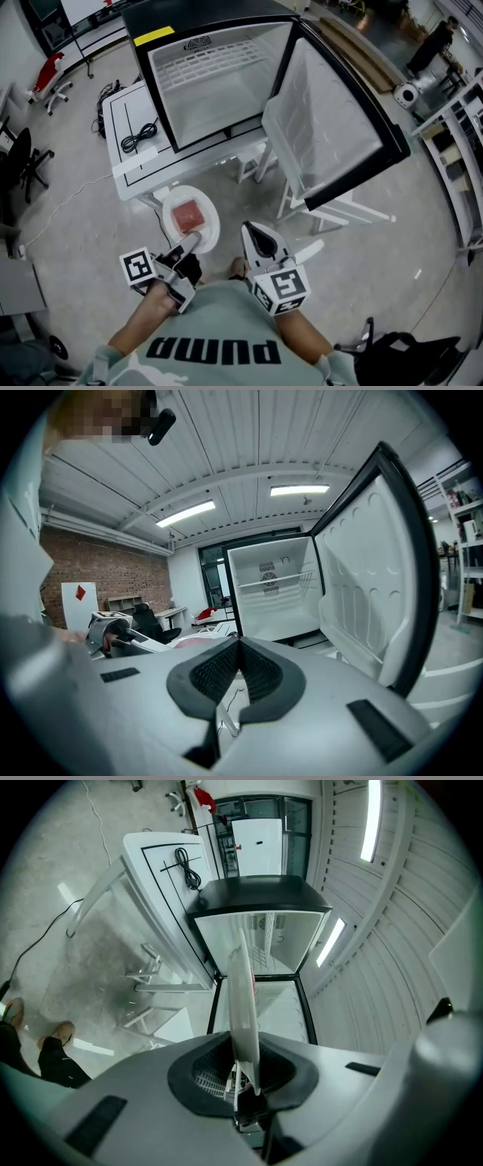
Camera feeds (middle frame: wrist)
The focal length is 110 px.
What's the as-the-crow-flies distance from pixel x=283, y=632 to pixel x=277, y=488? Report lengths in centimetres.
218.2
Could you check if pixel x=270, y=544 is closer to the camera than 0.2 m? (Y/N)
N.
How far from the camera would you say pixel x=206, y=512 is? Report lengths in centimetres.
252.7
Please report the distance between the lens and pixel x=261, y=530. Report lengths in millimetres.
3538
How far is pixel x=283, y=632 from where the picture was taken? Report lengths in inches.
19.7
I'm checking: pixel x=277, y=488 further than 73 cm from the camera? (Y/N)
Y.
